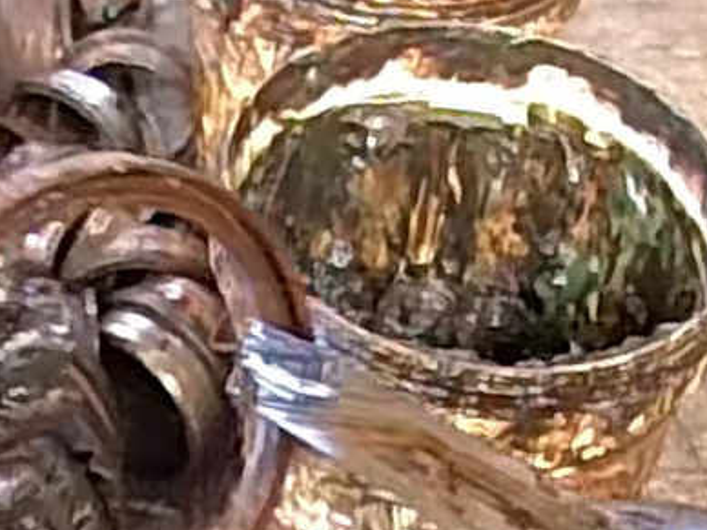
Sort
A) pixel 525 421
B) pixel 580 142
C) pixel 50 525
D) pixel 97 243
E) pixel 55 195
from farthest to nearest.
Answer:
1. pixel 97 243
2. pixel 580 142
3. pixel 50 525
4. pixel 525 421
5. pixel 55 195

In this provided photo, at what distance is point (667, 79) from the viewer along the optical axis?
1.277m

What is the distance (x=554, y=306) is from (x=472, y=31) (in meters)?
0.213

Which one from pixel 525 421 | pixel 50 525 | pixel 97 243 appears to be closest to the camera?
pixel 525 421

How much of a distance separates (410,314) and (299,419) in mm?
466

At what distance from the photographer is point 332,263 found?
89.8 cm

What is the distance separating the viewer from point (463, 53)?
2.722 ft

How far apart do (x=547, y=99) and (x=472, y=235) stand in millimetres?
133

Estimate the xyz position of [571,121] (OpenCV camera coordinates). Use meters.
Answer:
(0.143, -0.095, 0.845)

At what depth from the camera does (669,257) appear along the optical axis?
807 mm

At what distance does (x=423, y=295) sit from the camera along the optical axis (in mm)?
927

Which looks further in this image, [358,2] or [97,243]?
[97,243]

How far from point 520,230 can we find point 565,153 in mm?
75

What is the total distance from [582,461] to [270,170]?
26.4 cm

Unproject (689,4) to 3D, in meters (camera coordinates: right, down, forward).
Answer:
(0.356, -0.276, 1.357)

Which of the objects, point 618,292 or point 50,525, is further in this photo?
point 618,292

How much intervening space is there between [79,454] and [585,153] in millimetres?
372

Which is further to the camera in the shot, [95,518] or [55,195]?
[95,518]

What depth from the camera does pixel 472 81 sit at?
84.3 cm

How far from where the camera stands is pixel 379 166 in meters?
0.887

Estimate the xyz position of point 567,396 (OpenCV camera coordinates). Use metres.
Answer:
(0.106, 0.065, 0.637)

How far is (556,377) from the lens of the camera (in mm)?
632

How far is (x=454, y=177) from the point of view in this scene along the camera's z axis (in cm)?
89.8
